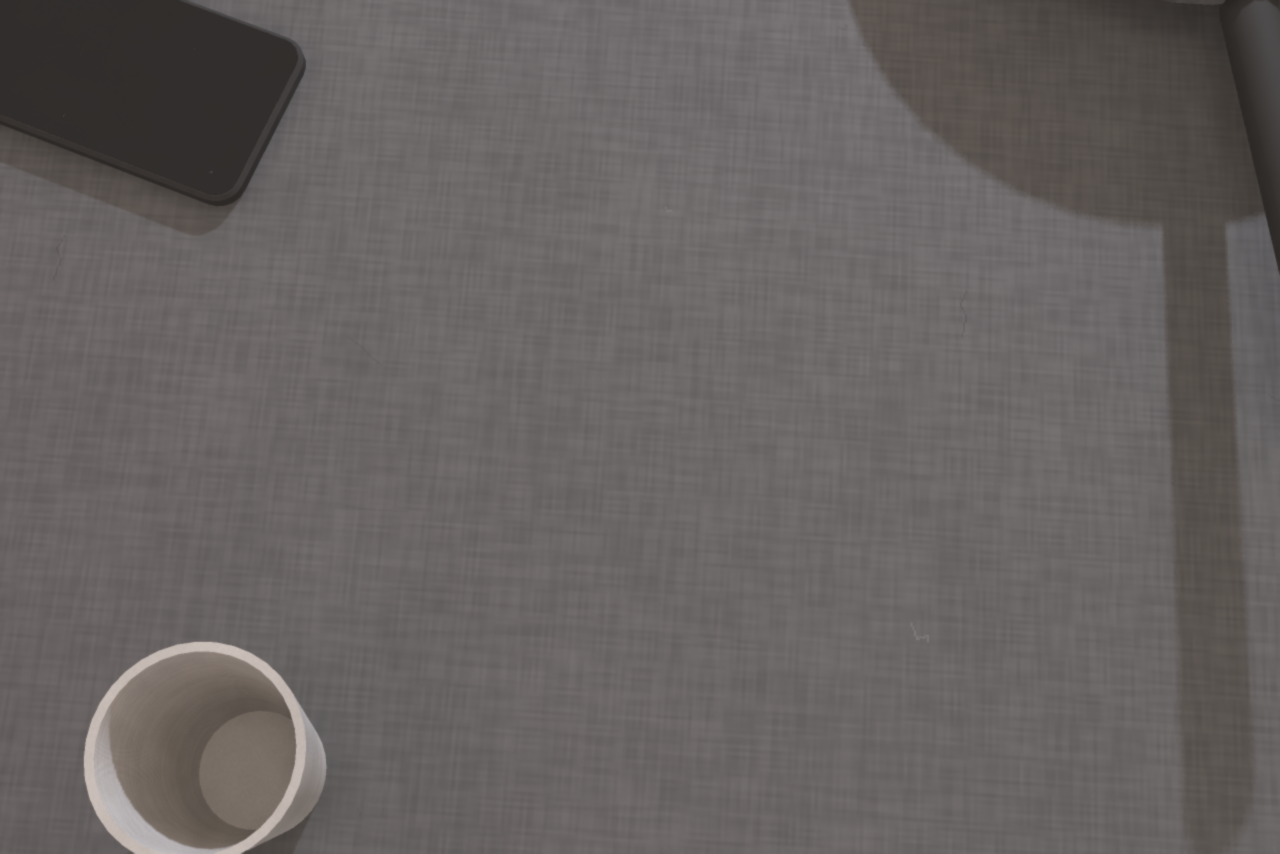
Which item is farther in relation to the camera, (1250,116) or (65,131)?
(65,131)

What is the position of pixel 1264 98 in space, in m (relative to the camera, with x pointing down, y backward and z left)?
(-0.122, -0.598, -0.231)

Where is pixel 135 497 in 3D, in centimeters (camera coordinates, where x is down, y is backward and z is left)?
(2.7, -60.9, 19.0)

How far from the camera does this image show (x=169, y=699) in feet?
1.75

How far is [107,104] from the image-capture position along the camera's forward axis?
2.112 feet

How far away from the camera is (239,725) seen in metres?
0.58

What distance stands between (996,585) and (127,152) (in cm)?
37.7

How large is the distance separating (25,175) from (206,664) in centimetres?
24.1

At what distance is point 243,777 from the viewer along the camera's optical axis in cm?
57.8

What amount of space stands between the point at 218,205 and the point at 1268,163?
399 mm

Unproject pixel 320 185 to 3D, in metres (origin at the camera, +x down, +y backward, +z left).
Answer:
(-0.096, -0.644, 0.127)

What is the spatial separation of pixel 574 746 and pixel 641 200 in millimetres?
215

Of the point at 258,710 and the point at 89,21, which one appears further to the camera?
the point at 89,21

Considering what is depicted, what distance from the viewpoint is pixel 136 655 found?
59.3 centimetres

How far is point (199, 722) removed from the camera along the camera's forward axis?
565 millimetres

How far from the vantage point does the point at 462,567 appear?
1.976ft

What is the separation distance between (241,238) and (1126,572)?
364 millimetres

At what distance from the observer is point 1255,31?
61.1 cm

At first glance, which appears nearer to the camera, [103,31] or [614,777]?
[614,777]

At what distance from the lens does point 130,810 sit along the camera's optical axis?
50.9 cm

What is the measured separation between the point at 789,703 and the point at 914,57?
268 mm
